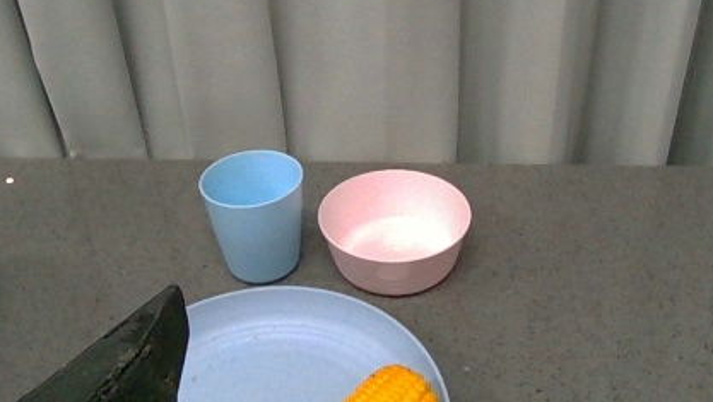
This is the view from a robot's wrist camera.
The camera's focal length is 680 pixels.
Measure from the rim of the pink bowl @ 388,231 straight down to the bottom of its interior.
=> 4 cm
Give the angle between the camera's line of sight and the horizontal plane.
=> 35°
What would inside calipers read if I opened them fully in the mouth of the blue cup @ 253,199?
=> 7 cm
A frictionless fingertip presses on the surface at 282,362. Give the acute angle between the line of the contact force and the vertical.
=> 1°
